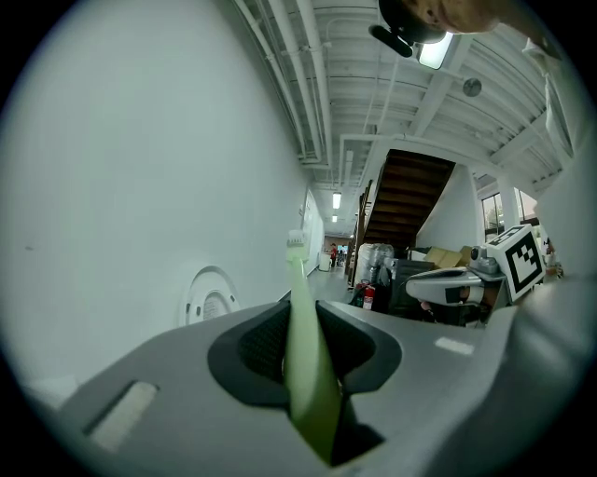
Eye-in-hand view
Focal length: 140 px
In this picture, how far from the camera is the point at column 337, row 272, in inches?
170 in

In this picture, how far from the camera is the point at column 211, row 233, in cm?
67 cm

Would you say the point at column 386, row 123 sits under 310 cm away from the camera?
Yes

